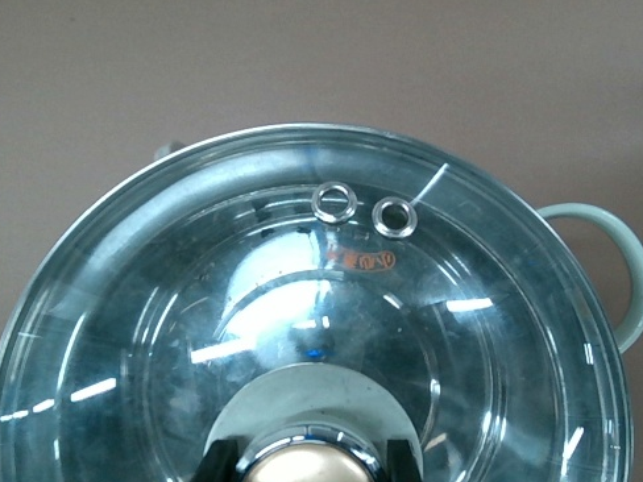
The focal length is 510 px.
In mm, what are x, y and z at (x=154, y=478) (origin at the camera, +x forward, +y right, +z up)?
(209, -70, -99)

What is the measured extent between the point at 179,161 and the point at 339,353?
9.9cm

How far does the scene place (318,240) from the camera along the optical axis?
0.670 feet

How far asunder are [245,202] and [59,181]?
19.1 centimetres

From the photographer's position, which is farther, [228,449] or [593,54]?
[593,54]

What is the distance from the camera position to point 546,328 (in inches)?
7.86

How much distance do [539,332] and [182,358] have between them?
0.479ft

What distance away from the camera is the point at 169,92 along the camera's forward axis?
33.7 centimetres

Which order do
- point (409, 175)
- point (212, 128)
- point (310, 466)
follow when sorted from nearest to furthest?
point (310, 466) → point (409, 175) → point (212, 128)

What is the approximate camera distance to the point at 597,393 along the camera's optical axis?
0.643ft

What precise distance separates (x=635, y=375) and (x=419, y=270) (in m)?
0.219

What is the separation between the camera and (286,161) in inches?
7.66

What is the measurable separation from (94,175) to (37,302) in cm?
16.0

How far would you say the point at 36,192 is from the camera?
1.093 feet

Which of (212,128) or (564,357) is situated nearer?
(564,357)

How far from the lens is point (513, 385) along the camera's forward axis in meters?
0.204

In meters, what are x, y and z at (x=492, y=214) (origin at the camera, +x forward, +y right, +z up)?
(0.195, 0.066, 0.010)

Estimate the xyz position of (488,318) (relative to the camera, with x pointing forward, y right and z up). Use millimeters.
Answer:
(206, 69, -32)

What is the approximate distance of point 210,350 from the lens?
207 millimetres

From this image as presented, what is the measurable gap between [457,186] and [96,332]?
154 mm

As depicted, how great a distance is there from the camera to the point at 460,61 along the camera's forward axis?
13.34 inches

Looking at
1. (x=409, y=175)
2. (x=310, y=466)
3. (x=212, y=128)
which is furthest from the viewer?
(x=212, y=128)
